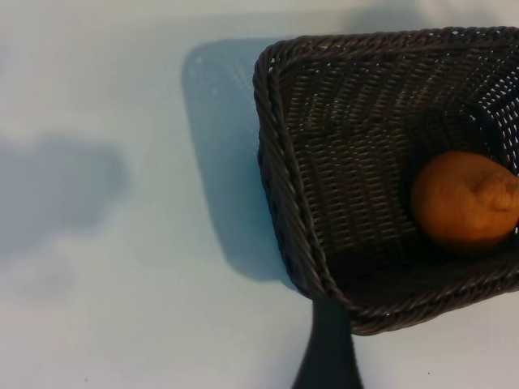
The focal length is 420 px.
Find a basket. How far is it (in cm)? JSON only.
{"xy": [280, 162], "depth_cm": 29.3}
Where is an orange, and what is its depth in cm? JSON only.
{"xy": [462, 198], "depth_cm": 35.8}
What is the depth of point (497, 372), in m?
0.406
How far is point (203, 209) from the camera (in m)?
0.367
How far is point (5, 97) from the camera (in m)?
0.332
